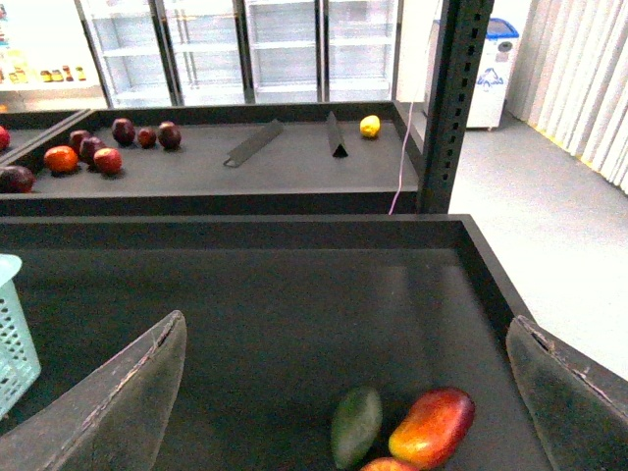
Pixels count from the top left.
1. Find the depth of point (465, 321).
The estimated depth of point (465, 321) from the camera is 65.0 cm.
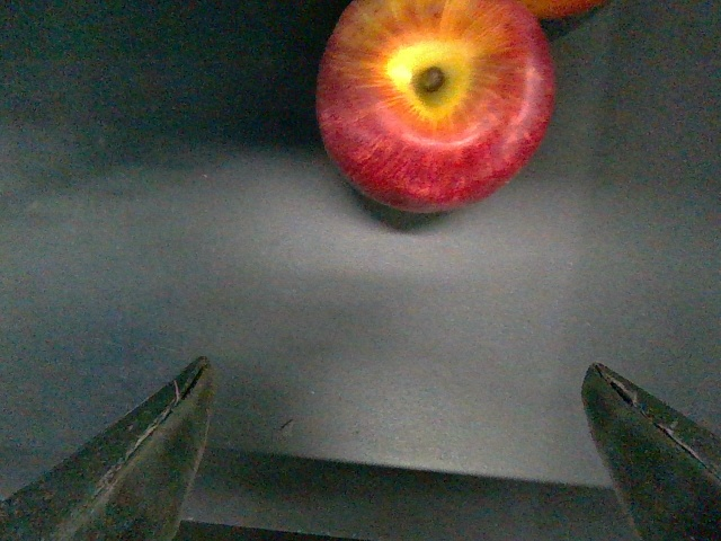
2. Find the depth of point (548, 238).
The estimated depth of point (548, 238) from the camera is 20.3 cm.
